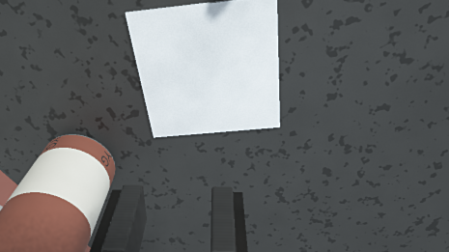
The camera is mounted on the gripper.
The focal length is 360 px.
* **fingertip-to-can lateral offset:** 72 mm to the left.
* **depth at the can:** 184 mm.
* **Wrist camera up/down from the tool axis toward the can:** Down.
